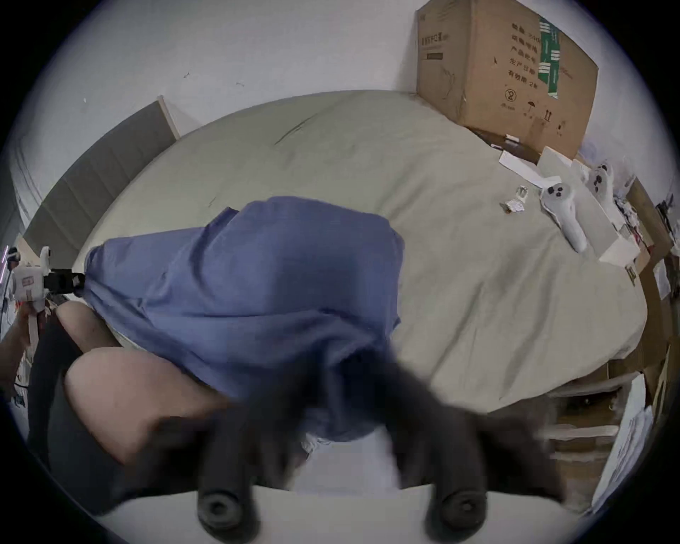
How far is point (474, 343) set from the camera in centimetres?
12.4

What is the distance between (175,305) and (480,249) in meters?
0.33

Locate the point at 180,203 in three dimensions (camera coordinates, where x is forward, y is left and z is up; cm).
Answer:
(27.3, 28.7, 12.3)

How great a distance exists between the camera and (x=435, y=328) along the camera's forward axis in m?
0.14

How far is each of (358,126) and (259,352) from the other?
44.0 centimetres

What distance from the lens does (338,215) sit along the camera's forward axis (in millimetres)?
206

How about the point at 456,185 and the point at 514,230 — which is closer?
the point at 514,230

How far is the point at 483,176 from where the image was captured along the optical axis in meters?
0.24

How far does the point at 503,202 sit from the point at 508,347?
19.9cm

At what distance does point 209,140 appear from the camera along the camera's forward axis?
1.651ft

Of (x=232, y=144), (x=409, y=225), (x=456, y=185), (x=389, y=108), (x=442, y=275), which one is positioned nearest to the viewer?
(x=442, y=275)

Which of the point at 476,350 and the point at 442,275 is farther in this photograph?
the point at 442,275

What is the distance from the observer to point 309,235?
0.649 ft

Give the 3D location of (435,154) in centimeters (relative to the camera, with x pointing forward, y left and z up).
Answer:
(27.2, -15.9, 19.5)

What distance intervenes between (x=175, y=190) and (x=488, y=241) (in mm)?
551

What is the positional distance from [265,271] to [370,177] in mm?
172

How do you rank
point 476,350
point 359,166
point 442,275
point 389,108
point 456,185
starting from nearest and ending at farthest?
point 476,350, point 442,275, point 456,185, point 359,166, point 389,108

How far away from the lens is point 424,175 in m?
0.24

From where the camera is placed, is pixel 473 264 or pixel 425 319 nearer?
pixel 425 319

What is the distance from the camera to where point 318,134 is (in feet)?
1.13

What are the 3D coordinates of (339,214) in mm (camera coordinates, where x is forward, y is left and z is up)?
(206, 1, 61)

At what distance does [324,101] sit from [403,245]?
73.0cm

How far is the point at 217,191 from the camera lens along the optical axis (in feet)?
0.88
